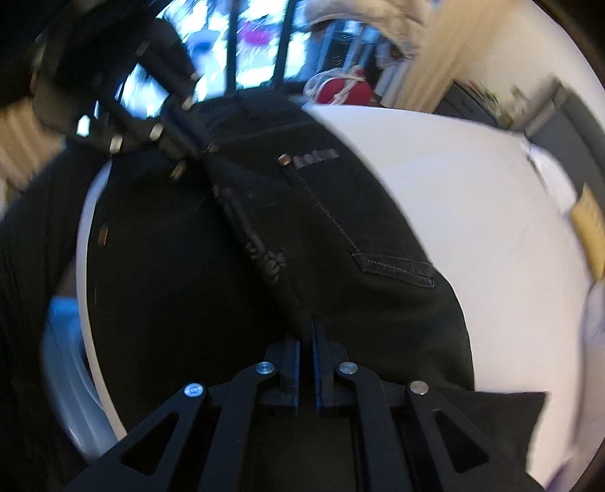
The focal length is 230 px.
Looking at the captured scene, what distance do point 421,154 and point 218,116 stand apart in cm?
29.4

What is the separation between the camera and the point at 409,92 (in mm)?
1086

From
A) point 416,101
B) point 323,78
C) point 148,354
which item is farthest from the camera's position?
point 416,101

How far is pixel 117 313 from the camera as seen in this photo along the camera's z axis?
0.107 metres

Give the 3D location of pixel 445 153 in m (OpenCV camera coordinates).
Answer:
(0.262, -0.198, 0.333)

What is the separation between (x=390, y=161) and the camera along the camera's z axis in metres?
0.268

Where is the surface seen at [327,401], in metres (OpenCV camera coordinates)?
(0.008, 0.044, 0.064)

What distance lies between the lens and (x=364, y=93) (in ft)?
2.871

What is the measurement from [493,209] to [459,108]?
4.535ft

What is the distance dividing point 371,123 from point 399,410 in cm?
36.9

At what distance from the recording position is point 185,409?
53 millimetres

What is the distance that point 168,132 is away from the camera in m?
0.130

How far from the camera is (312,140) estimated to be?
22.1 cm

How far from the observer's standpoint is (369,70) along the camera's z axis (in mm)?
1116

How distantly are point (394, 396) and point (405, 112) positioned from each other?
506 millimetres

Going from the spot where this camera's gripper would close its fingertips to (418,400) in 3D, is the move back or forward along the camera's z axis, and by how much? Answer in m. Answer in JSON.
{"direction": "back", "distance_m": 0.072}

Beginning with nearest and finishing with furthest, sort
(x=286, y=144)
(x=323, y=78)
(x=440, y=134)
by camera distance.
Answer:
(x=286, y=144) < (x=440, y=134) < (x=323, y=78)

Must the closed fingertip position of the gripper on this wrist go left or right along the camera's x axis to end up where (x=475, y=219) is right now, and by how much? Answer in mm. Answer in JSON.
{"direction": "right", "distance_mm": 251}

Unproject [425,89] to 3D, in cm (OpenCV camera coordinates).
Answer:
(80.9, -113.2, 105.2)

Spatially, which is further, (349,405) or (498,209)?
(498,209)

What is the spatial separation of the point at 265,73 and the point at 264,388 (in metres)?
1.495

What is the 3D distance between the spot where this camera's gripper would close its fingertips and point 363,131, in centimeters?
28.6

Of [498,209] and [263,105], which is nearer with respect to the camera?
[263,105]

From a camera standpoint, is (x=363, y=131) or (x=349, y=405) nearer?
(x=349, y=405)

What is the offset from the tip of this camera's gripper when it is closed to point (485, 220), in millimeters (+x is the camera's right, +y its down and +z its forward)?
(284, -102, 146)

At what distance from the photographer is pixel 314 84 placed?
0.878 metres
